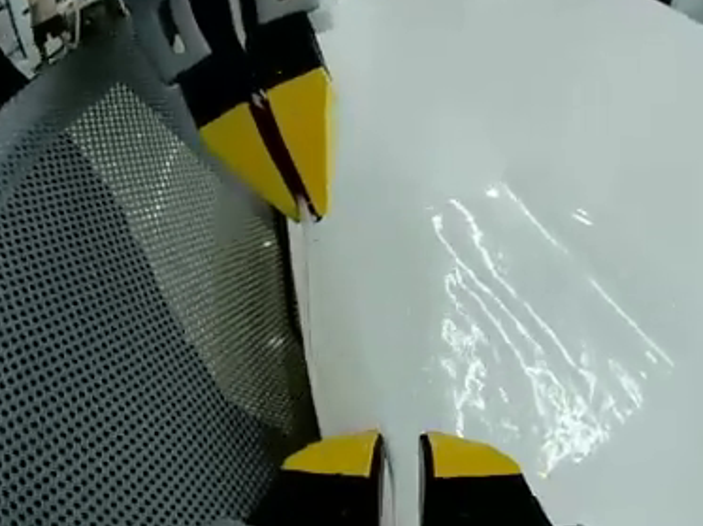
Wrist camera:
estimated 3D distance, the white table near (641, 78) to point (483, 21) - 10.1 inches
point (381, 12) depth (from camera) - 21.7 inches
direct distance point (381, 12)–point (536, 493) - 25.8 inches
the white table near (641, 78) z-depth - 14.8 inches
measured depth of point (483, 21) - 19.8 inches
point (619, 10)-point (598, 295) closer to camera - Point (598, 295)
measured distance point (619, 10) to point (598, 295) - 34.5 inches
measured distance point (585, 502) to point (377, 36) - 21.1 inches
